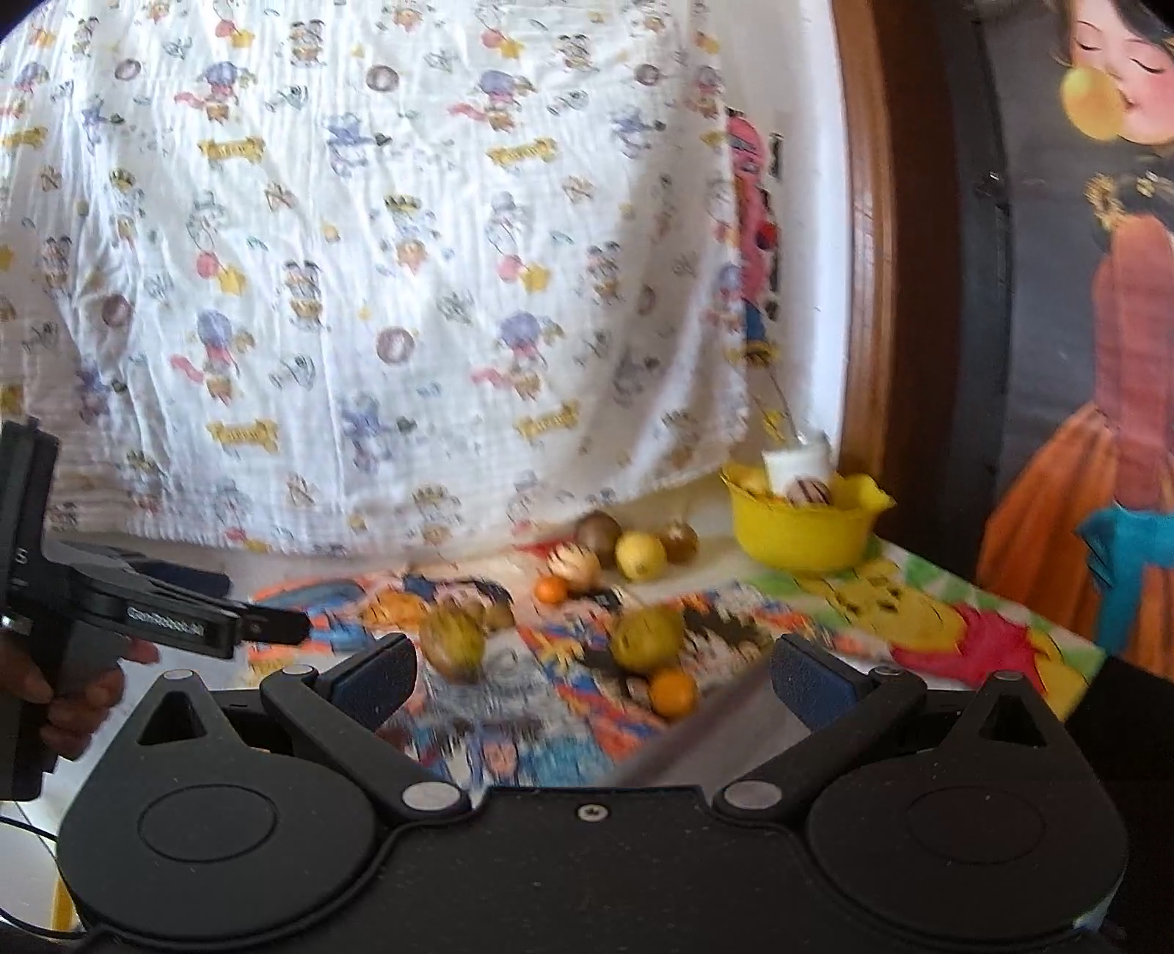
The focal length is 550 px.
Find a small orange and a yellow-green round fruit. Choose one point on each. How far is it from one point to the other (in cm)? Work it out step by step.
Small orange: at (670, 690), depth ≈ 36.9 cm
Yellow-green round fruit: at (646, 641), depth ≈ 40.4 cm
Offset in the image plane ≈ 3.2 cm
Depth offset = 40.4 - 36.9 = 3.5 cm
Straight-line distance = √(offset in the image plane² + depth offset²) = √(3.2² + 3.5²) = 4.7 cm
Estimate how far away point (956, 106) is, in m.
0.576
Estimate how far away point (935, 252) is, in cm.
63.4
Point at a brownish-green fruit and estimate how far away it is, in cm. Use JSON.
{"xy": [450, 634], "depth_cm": 39.1}
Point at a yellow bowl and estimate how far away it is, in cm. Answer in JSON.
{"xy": [808, 541], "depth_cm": 56.7}
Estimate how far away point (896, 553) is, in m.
0.637
